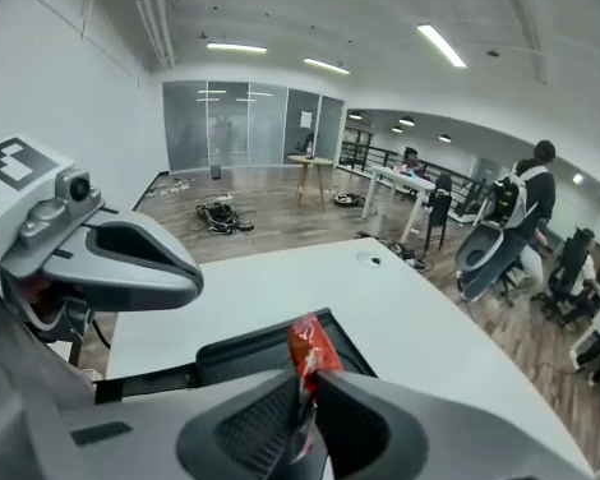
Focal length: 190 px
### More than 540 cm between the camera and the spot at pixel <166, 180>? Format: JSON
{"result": false}

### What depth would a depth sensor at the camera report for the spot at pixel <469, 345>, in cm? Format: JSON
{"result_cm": 23.0}

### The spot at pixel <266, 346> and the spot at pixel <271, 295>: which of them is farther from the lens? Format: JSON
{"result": "spot at pixel <271, 295>"}

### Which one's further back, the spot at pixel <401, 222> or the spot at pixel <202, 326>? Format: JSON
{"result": "spot at pixel <401, 222>"}

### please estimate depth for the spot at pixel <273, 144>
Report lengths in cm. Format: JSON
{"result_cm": 477.4}

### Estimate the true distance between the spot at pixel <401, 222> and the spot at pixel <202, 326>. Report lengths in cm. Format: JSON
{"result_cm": 306.5}

